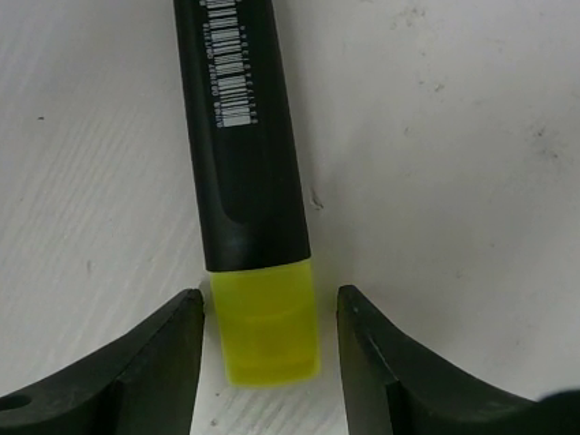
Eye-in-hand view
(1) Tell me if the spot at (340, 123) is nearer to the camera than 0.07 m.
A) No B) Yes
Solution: A)
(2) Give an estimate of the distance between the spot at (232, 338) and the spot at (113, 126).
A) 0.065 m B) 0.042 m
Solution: A)
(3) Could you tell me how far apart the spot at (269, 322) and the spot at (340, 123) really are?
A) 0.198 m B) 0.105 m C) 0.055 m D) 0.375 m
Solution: C)
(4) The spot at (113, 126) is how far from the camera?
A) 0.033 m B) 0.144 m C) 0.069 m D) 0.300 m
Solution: B)
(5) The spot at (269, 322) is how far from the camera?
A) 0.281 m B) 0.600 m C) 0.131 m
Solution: C)
